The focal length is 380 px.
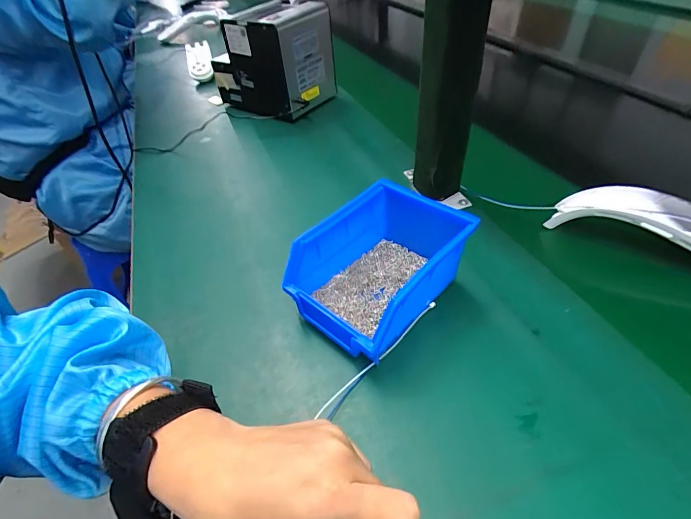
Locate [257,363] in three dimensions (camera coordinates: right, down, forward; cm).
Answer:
(-7.5, 8.9, 32.0)

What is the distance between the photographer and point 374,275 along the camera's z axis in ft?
1.224

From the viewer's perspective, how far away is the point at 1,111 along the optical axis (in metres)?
0.621

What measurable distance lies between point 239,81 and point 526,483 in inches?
27.19

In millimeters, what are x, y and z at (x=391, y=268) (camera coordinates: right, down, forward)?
(45, 9, 380)

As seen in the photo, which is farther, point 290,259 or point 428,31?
point 428,31

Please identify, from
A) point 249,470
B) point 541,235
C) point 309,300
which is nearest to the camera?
point 249,470

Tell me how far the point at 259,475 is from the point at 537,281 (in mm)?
303

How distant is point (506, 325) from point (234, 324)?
0.807ft

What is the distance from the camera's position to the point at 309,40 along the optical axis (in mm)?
621

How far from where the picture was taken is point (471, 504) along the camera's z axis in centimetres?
23.9

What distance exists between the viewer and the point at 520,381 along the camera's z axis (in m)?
0.296

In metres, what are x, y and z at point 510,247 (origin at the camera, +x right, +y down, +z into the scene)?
(0.174, -0.013, 0.408)

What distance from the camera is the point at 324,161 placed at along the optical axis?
22.24 inches

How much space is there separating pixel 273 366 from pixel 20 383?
165mm

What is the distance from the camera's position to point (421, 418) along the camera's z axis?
28.1 cm

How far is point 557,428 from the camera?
0.268 metres

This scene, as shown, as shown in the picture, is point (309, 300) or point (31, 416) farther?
point (309, 300)

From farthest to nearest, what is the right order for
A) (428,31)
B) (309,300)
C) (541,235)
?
1. (541,235)
2. (428,31)
3. (309,300)

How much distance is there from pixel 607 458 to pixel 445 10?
373mm

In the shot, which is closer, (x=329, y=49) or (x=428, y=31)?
(x=428, y=31)

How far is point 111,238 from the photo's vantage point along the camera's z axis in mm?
816

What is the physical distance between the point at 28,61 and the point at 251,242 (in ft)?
1.610
